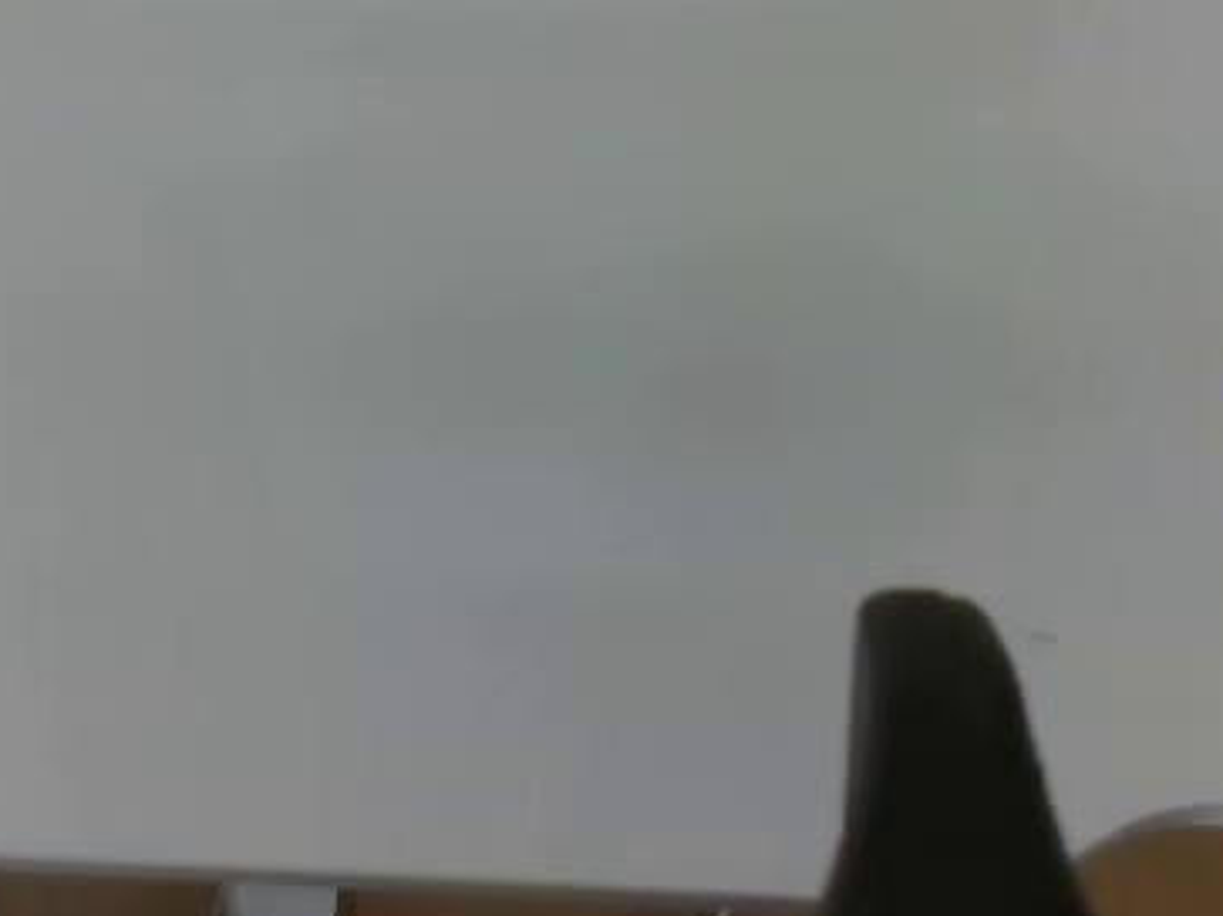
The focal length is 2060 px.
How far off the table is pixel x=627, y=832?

It's 0 millimeters up.

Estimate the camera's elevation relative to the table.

It's 467 millimeters up.

